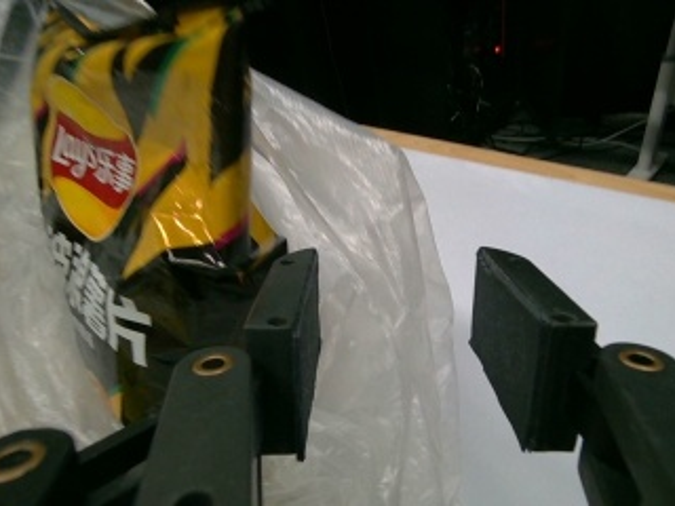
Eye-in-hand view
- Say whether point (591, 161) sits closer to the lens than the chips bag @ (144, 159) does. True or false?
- False
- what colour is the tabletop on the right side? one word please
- white
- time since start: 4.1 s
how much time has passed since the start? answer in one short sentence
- 4.1 seconds have passed since the start.
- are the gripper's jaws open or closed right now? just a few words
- open, with a gap between
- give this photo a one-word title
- snacktime
